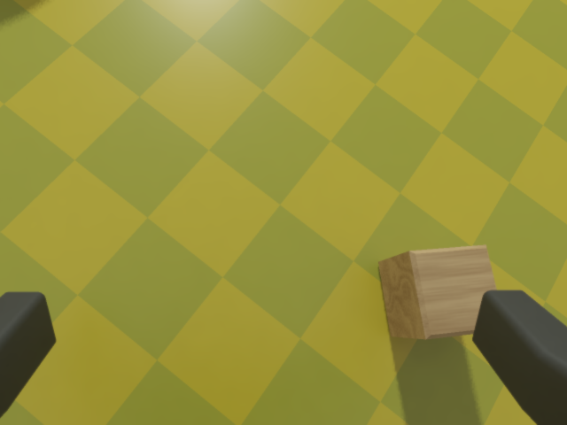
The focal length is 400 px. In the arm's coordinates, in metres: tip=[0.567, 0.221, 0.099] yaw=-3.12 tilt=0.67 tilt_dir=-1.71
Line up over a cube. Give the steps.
Cube: at (436, 290)
Going straight down, the gripper lands at: (250, 319)
Error right in the picture ≈ 0.047 m
Error up in the picture ≈ 0.007 m
Picture right, in the arm's axes = (cos(yaw), sin(yaw)) = (cos(-3.12), sin(-3.12)) = (-1.000, -0.022)
Picture up, in the arm's axes = (-sin(yaw), cos(yaw)) = (0.022, -1.000)
Move = error right * picture right + error up * picture up = 0.047 * (-1.000, -0.022) + 0.007 * (0.022, -1.000) = (-0.047, -0.008) m
Target = tip + move = (0.567, 0.221) + (-0.047, -0.008) = (0.520, 0.213) m
Length of the move = sqrt((-0.047)^2 + (-0.008)^2) = 0.048 m
Already lined up (within 0.02 m)? 0.048 >= 0.02, so no
